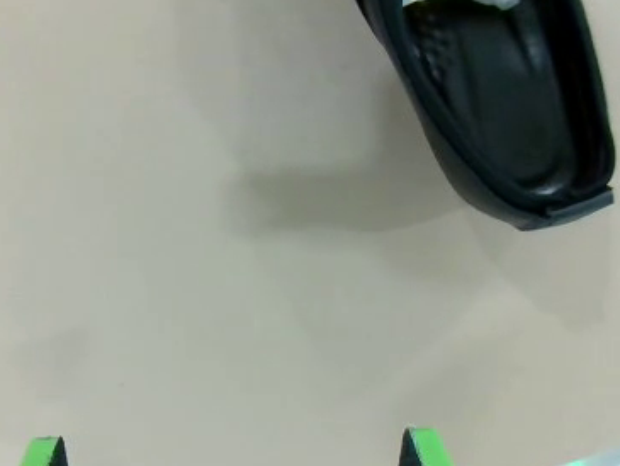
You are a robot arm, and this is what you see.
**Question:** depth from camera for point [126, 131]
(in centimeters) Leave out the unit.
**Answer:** 28.9

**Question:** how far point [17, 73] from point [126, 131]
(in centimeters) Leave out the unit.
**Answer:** 6.6

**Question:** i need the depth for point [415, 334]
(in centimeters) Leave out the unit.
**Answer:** 31.4

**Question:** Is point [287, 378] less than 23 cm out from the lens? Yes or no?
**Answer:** No.

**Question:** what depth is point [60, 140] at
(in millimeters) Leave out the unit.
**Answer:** 292

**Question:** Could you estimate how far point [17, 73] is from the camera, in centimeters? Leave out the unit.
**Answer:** 28.2

